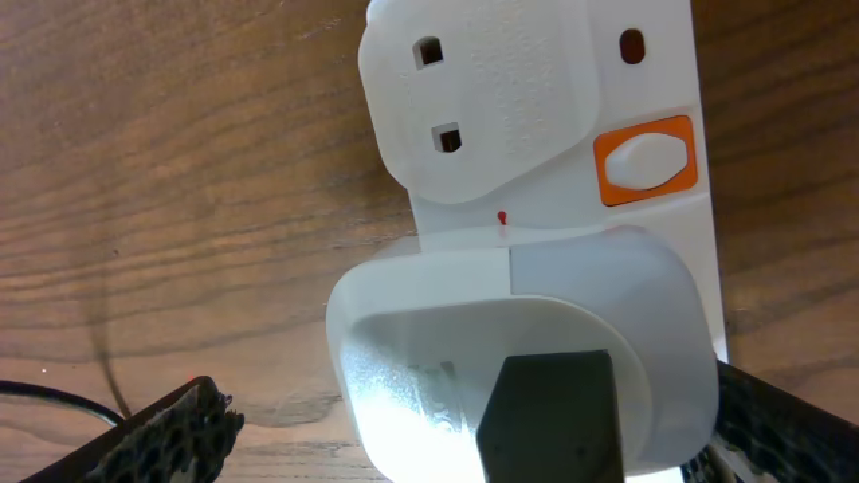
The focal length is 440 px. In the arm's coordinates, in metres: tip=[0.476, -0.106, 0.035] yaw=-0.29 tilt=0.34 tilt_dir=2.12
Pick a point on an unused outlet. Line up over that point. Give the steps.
Unused outlet: pixel (446, 133)
Spot straight below the gripper: (424, 399)
Gap right in the picture ≈ 0.001 m
Gap up in the picture ≈ 0.057 m
Picture right, in the arm's axes = (cos(yaw), sin(yaw)) = (cos(-0.29), sin(-0.29)) = (0.958, -0.286)
Picture up, in the arm's axes = (-sin(yaw), cos(yaw)) = (0.286, 0.958)
Move = gap right × picture right + gap up × picture up = 0.001 × (0.958, -0.286) + 0.057 × (0.286, 0.958) = (0.017, 0.054) m
Target = tip + move = (0.476, -0.106) + (0.017, 0.054) = (0.493, -0.052) m
Length of the move = √(0.017² + 0.054²) = 0.057 m
Lined up to begin with (within 0.02 m)? 0.057 ≥ 0.02, so no
